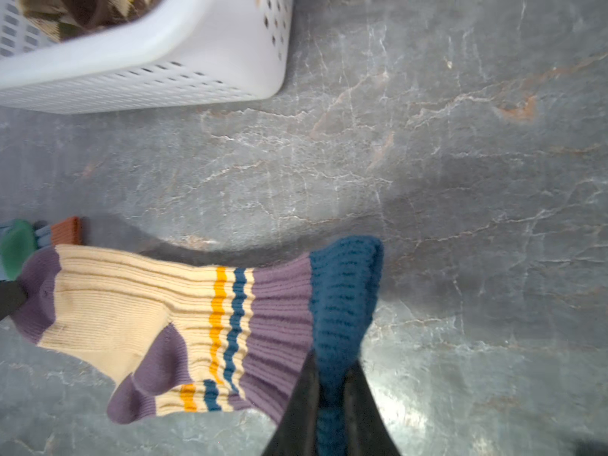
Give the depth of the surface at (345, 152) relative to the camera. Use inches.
6.7
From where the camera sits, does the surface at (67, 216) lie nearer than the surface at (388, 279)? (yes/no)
No
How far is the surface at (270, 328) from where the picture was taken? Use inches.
6.6
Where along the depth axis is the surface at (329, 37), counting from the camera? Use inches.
7.0
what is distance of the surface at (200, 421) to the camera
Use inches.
8.2
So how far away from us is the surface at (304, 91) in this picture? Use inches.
7.3
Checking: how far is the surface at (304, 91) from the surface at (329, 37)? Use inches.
1.5
